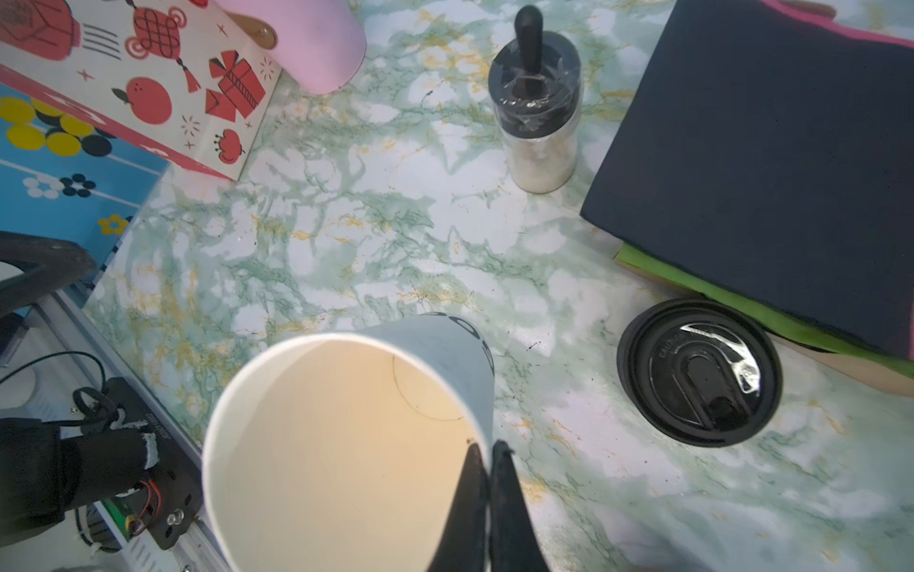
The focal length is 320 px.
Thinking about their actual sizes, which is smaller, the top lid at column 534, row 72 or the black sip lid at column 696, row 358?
top lid
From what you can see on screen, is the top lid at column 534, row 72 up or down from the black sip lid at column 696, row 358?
up
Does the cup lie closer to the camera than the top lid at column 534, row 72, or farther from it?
closer
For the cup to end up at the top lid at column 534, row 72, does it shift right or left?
right
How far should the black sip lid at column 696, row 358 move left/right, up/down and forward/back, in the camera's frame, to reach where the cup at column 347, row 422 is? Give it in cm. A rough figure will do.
left 19, then down 1, then back 6
